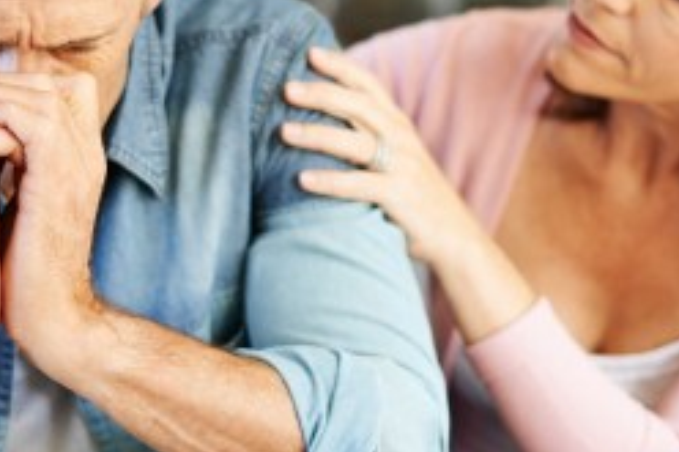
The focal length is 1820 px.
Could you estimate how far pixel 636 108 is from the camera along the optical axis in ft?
5.91

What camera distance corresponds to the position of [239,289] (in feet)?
4.91

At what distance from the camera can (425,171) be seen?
153 centimetres

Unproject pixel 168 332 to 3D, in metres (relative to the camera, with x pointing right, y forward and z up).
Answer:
(-0.12, 1.32, -0.08)

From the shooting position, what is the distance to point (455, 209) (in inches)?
61.1

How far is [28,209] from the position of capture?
128cm

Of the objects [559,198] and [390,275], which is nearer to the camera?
[390,275]

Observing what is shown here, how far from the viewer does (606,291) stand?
5.76ft

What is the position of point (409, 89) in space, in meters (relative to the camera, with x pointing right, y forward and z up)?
(0.07, 1.81, 0.14)

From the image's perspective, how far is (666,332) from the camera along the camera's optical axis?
173 cm

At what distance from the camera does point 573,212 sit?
178 centimetres

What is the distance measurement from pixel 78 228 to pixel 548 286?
1.95 feet

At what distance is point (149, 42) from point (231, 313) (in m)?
0.24

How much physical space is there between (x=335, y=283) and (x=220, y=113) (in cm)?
19

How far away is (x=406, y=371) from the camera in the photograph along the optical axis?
1.39 meters

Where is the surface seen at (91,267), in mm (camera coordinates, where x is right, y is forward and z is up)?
(-200, 1467, -33)

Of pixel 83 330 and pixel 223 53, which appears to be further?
pixel 223 53

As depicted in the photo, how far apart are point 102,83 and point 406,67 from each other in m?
0.48

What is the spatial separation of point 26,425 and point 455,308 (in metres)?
0.38

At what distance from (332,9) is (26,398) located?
198 inches
